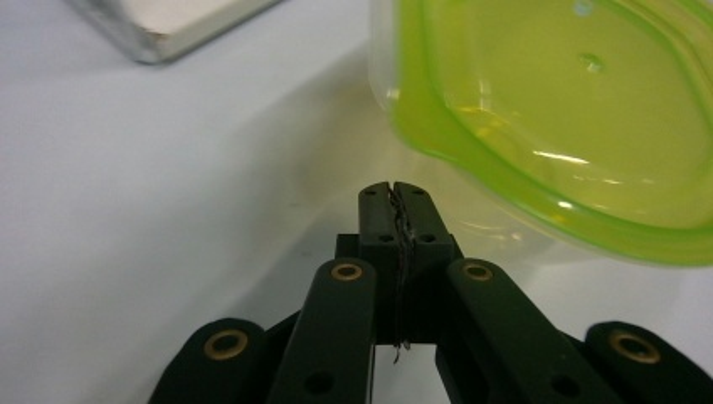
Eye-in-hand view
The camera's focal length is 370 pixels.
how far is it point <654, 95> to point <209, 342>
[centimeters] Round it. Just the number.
22

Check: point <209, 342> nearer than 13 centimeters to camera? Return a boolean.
True

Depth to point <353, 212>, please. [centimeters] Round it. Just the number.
13

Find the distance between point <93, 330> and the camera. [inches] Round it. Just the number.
4

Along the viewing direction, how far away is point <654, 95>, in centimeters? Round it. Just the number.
17

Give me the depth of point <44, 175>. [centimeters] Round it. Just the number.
11

